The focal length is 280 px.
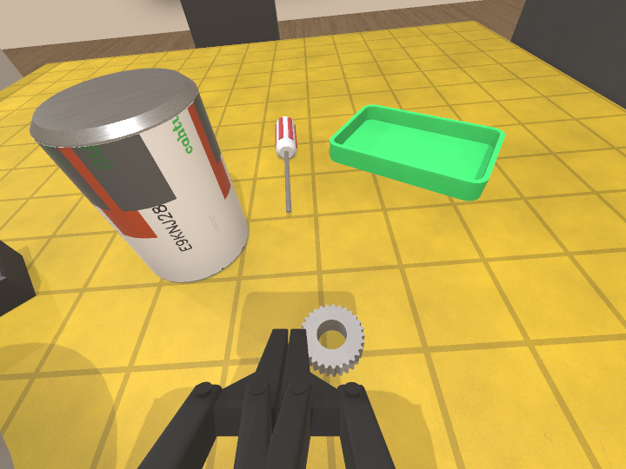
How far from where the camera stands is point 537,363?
0.143 meters

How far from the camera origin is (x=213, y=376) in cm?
15.0

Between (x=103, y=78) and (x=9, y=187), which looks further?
(x=9, y=187)

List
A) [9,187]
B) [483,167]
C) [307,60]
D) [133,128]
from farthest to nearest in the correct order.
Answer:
[307,60] → [9,187] → [483,167] → [133,128]

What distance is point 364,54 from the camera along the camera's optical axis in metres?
0.463

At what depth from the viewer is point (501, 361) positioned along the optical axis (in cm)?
14.4

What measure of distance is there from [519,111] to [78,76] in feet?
2.236

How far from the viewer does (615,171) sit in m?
0.232

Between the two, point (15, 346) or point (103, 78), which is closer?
point (103, 78)

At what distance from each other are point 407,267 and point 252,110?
0.283m

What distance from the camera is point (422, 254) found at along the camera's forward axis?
19.2 cm

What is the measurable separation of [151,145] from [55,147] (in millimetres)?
35

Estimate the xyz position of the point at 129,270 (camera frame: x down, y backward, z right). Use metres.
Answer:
(0.026, -0.202, -0.131)

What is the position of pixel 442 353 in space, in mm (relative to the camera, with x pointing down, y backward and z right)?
(63, -149, 69)

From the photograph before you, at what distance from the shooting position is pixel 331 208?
22.8 cm

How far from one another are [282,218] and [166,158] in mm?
109

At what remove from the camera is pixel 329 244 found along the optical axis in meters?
0.204
